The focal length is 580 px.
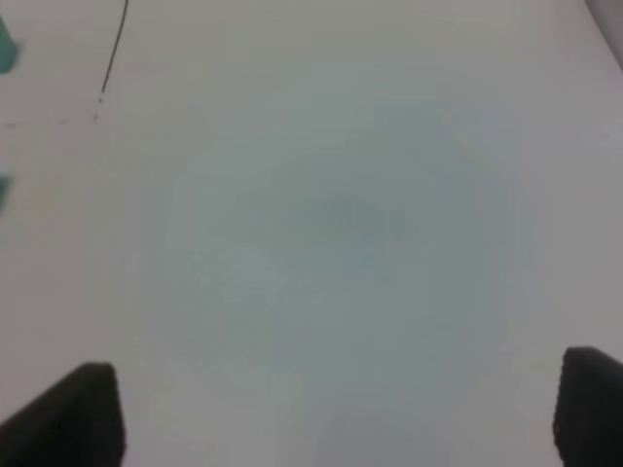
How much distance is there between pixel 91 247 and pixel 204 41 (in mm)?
267

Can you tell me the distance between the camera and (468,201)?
0.46 meters

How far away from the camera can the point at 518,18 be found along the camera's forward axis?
60.8cm

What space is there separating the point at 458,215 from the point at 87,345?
282 mm

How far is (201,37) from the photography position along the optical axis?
60.4 centimetres

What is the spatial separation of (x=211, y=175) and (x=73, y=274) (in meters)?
0.13

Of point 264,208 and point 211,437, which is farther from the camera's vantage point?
point 264,208

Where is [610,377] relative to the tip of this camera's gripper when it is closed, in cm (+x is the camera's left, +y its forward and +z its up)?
(-4.6, -1.9, 0.7)

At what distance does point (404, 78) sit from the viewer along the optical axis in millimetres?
554

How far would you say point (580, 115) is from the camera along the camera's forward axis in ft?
1.69

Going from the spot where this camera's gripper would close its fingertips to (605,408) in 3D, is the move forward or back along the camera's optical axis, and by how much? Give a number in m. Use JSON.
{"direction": "back", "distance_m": 0.019}

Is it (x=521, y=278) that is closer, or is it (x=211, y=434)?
(x=211, y=434)

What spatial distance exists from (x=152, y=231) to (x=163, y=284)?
0.05 metres

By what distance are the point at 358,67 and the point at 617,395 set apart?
505mm

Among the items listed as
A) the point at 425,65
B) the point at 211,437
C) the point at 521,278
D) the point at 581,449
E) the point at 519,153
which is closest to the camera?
the point at 581,449

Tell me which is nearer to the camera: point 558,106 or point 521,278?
point 521,278

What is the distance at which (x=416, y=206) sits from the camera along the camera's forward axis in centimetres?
45.6

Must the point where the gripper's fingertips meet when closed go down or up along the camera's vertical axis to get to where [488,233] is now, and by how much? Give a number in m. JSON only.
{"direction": "up", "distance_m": 0.034}

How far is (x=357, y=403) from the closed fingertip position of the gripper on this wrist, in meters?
0.25

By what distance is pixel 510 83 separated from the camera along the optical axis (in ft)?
1.79

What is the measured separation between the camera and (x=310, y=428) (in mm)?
351

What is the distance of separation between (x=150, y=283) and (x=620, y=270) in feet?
1.08

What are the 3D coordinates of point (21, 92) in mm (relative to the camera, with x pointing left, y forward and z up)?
(270, 556, 136)

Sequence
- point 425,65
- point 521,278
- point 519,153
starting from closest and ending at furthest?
point 521,278 < point 519,153 < point 425,65

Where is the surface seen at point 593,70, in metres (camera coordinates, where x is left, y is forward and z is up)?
(-0.265, 0.553, 0.156)

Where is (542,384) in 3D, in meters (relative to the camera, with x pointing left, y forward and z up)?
(-0.143, 0.364, -0.091)

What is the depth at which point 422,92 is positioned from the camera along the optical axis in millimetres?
540
